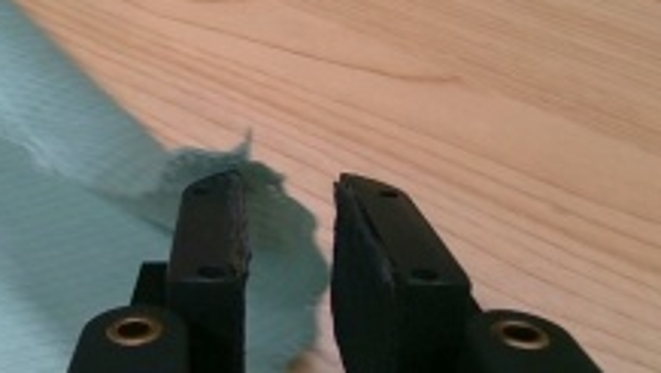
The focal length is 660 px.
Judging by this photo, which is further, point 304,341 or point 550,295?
point 550,295

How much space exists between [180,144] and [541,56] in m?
0.10

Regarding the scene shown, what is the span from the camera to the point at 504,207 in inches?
6.10

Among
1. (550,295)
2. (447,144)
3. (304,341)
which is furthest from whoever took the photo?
(447,144)

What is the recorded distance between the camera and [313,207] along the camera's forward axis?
151 millimetres

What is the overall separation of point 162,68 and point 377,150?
6.2cm

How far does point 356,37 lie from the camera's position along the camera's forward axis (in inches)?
7.25

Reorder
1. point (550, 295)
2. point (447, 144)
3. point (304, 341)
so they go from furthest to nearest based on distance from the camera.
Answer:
point (447, 144), point (550, 295), point (304, 341)

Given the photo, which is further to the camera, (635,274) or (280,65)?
(280,65)

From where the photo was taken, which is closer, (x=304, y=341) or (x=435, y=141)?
(x=304, y=341)

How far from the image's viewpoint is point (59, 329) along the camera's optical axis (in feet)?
0.39

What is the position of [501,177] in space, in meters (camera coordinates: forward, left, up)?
(0.160, -0.039, 0.002)

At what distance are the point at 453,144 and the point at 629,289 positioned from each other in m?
0.05

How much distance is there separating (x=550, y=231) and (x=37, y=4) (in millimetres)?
152

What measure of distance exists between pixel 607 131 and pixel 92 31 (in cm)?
13.7

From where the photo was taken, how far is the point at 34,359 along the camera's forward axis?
0.11 m

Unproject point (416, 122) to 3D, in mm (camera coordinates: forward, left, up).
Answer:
(168, -21, 16)

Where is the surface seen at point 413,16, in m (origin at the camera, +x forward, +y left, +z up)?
(0.190, -0.022, 0.047)

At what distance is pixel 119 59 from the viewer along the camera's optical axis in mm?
175

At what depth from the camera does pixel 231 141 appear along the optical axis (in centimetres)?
16.2

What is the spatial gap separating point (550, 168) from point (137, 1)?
121 mm

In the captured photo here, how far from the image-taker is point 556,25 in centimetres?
19.0

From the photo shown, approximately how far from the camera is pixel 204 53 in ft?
0.58
